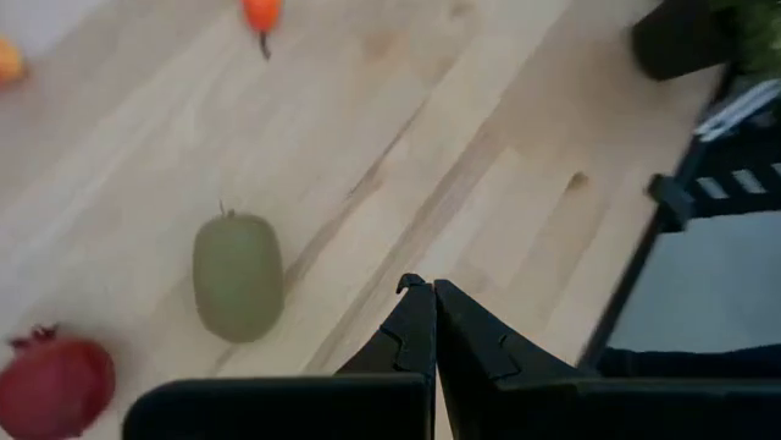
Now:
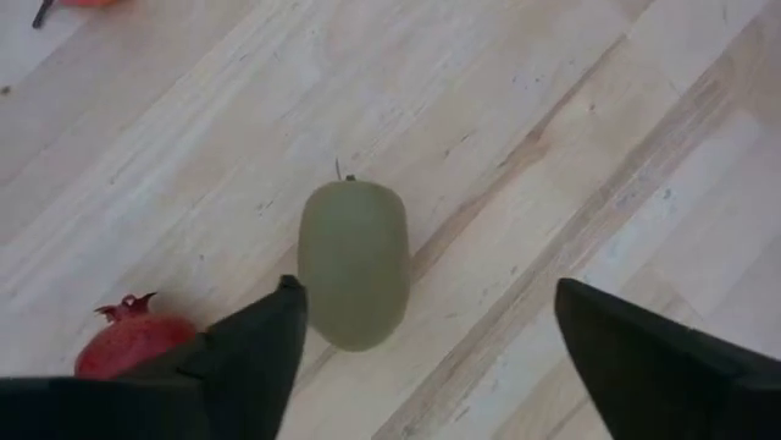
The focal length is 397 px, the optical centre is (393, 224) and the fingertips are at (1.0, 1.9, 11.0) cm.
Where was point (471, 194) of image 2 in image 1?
[328, 219]
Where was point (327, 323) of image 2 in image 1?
[221, 327]
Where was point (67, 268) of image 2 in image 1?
out of view
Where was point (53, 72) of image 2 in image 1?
out of view
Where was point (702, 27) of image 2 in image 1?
[478, 92]
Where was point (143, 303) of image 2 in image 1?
[51, 331]
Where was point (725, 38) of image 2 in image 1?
[493, 99]
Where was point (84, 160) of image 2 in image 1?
out of view
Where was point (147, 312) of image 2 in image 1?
[54, 339]
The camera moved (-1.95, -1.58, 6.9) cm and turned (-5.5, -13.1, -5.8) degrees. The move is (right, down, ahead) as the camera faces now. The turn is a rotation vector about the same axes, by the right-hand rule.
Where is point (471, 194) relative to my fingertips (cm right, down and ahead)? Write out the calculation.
Match in image 1: (328, 219)
Lens distortion: small
Without the rotation = (328, 219) rotated by (5.5, 13.1, 5.8) degrees = (422, 179)
Parallax in x = 422 - 471 = -49 px
Pixels from centre = 422 - 393 = 29 px
Depth = (focal length * move right - pixels from centre * move ahead) / parallax = (397 * (-1.95) - 29 * 6.9) / (-49) = (-774.15 - 200.1) / (-49) = -974.25 / (-49) = 19.9 cm
Right of the camera = (x - centre x) * depth / focal length = (471 - 393) * 19.9 / 397 = 3.9 cm
Down from the camera = (y - centre y) * depth / focal length = (194 - 224) * 19.9 / 397 = -1.5 cm
From the fingertips = (right, down, depth) - fingertips = (3.9, -1.5, 19.9) - (1.0, 1.9, 11.0) = (2.9, -3.4, 8.9) cm
Between the fingers? no
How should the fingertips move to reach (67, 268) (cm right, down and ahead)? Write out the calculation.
Match in image 1: out of view, so can't triangulate
Depth: about 17.8 cm
Right of the camera: about -14.8 cm
Down from the camera: about 2.0 cm
From the fingertips = (right, down, depth) - fingertips = (-14.8, 2.0, 17.8) - (1.0, 1.9, 11.0) = (-15.8, 0.1, 6.8) cm
Between the fingers? no
